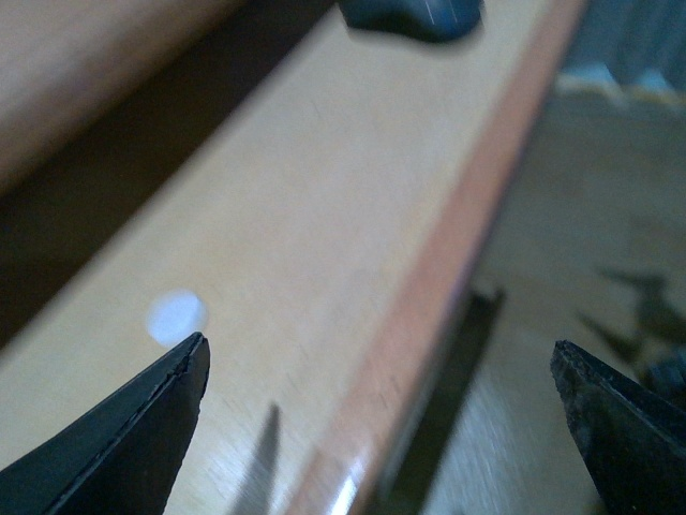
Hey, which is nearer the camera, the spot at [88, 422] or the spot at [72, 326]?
The spot at [88, 422]
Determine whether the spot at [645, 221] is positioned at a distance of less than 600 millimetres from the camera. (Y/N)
N
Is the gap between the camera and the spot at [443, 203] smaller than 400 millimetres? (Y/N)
Y
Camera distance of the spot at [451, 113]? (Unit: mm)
About 225 millimetres
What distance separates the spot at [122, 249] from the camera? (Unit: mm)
About 201 millimetres
